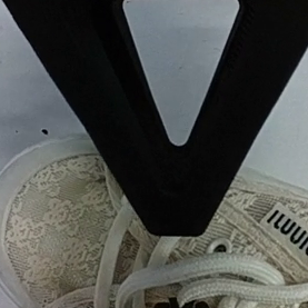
What's the length of the vector from pixel 294,123 to pixel 243,240, in millimeters? Answer: 81
between pixel 249,304 and pixel 38,258 which is further from camera Answer: pixel 38,258
depth of pixel 232,209
(in millimeters) Answer: 116
Which is more close to camera, pixel 243,240 or pixel 294,123? Answer: pixel 243,240
Can you tell if pixel 288,33 is closer to the camera than pixel 133,165? True or false? Answer: true
How far would I have to move to get from pixel 288,33 to pixel 38,258 in a straight line, in millimeters? Answer: 126
Tell me the distance between pixel 249,304 and pixel 232,209. (in millimeters) Answer: 33
